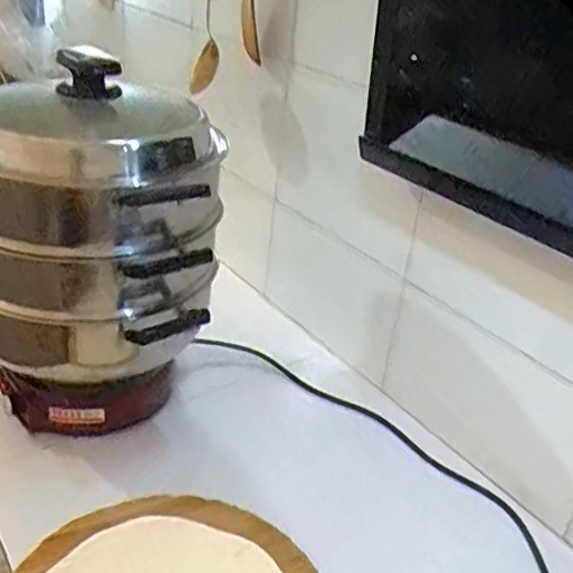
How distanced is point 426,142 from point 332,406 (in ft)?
1.559

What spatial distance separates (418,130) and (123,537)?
61.1 centimetres

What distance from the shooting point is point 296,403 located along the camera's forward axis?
110.9 cm

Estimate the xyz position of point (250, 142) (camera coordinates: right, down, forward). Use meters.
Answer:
(-0.065, -0.263, 1.203)

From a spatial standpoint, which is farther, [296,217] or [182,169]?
[296,217]

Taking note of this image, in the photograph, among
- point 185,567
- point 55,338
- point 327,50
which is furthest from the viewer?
point 327,50

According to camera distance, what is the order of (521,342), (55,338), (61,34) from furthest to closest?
1. (61,34)
2. (521,342)
3. (55,338)

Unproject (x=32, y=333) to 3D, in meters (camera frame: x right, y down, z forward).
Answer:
(-0.319, 0.059, 0.833)

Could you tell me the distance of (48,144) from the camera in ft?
2.409

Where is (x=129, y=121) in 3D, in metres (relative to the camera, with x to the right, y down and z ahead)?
(-0.220, -0.231, 0.913)

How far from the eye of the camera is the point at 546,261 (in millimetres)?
893

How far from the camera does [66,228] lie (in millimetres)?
855

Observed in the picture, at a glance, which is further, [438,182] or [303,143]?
[303,143]

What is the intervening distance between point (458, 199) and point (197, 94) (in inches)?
19.52

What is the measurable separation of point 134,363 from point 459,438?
0.488 meters

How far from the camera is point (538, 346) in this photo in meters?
0.955

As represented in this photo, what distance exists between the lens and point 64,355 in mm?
846

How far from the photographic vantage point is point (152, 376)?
3.189 feet

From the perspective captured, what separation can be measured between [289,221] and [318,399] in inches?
14.30

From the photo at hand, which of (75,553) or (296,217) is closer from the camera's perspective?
(75,553)

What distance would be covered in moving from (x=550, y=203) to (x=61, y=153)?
0.540 m

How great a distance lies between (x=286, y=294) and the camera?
1358mm

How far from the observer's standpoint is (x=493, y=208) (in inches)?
32.58
